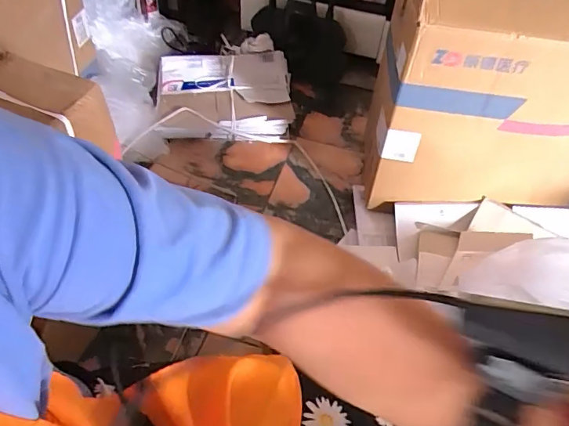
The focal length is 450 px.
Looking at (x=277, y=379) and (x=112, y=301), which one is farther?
(x=277, y=379)

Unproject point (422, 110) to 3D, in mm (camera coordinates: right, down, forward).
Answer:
(326, -244, 1077)

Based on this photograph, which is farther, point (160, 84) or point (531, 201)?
point (160, 84)

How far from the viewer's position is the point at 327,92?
169.3 cm

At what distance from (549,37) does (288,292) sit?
982 millimetres

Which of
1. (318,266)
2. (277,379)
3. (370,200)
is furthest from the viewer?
(370,200)

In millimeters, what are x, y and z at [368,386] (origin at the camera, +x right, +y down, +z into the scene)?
(49, 101, 266)

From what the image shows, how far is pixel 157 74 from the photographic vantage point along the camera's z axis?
154.3cm

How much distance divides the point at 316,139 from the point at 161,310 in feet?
4.432

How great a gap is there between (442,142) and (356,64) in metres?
0.700

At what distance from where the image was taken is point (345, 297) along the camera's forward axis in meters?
0.267

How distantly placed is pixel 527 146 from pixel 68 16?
48.41 inches

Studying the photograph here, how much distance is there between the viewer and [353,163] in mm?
1467

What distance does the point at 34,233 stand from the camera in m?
0.204

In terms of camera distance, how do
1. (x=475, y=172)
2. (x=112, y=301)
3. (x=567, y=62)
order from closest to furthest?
(x=112, y=301) → (x=567, y=62) → (x=475, y=172)

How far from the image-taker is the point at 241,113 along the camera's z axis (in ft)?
4.714

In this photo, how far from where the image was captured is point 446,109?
3.493ft

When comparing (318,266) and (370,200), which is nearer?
(318,266)

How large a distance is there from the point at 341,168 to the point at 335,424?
1.080 meters

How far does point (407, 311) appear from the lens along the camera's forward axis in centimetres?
26.8

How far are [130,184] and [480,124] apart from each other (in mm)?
1028

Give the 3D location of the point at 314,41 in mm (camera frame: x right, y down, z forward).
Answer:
(104, -596, 1575)

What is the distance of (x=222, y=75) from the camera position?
1505 millimetres
